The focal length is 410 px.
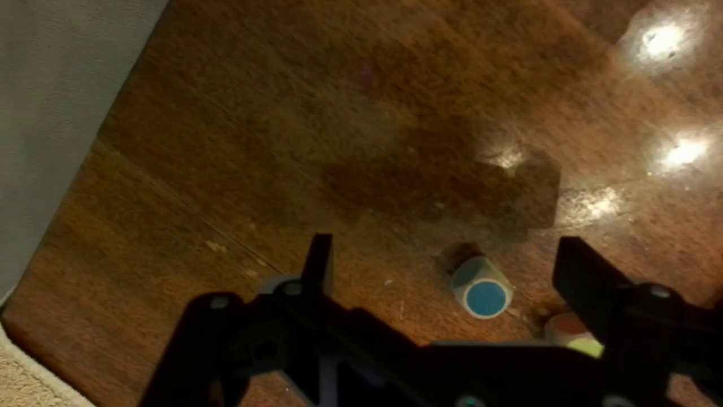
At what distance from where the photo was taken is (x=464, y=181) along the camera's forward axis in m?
0.177

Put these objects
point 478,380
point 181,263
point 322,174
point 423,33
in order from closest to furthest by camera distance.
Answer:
point 478,380
point 423,33
point 322,174
point 181,263

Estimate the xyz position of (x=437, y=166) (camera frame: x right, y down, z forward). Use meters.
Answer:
(0.031, -0.017, 0.176)

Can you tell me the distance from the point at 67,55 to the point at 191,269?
0.353 feet

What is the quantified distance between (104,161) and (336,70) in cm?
11.5

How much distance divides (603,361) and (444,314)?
0.120 metres

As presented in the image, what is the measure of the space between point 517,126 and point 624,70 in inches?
1.71

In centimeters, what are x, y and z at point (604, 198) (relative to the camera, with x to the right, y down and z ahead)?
(10.0, -0.3, 17.4)

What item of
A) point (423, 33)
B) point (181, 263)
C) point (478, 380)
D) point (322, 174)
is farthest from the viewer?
point (181, 263)

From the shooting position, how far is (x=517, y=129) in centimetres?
16.8

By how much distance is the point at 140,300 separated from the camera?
211 mm

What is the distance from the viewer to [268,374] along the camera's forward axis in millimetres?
217

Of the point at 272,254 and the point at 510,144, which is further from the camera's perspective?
the point at 272,254

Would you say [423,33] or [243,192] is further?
[243,192]

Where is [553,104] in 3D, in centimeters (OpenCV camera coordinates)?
(7.5, -4.0, 16.4)

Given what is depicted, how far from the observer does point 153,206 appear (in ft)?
0.637

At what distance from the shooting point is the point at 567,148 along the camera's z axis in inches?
6.66

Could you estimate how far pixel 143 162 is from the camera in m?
0.188

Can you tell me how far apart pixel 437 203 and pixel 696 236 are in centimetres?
10.9

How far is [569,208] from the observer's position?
6.95 inches

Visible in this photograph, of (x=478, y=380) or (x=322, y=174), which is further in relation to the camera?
(x=322, y=174)

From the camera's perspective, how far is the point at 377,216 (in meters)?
0.185
